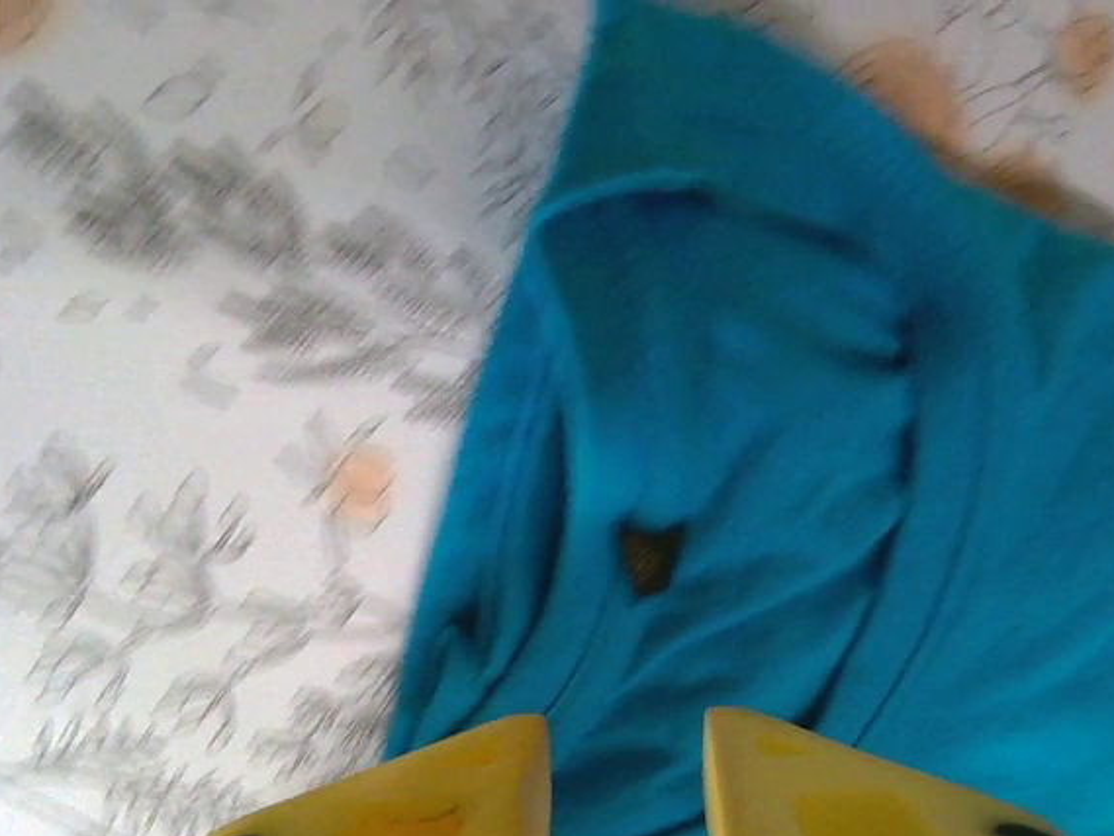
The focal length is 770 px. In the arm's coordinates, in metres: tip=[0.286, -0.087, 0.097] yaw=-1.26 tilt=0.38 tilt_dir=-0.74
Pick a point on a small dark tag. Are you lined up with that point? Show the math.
Small dark tag: at (647, 558)
Where the gripper would land: (510, 552)
Offset right in the image ≈ 0.026 m
Offset up in the image ≈ -0.002 m
Image right, in the arm's axes = (cos(yaw), sin(yaw)) = (cos(-1.26), sin(-1.26)) = (0.306, -0.952)
Image up, in the arm's axes = (-sin(yaw), cos(yaw)) = (0.952, 0.306)
Move = offset right × image right + offset up × image up = 0.026 × (0.306, -0.952) + (-0.002) × (0.952, 0.306) = (0.006, -0.025) m
New position = tip + move = (0.286, -0.087) + (0.006, -0.025) = (0.292, -0.112) m
Length of the move = √(0.006² + (-0.025)²) = 0.026 m
Lined up (within 0.02 m)? 0.026 ≥ 0.02, so no
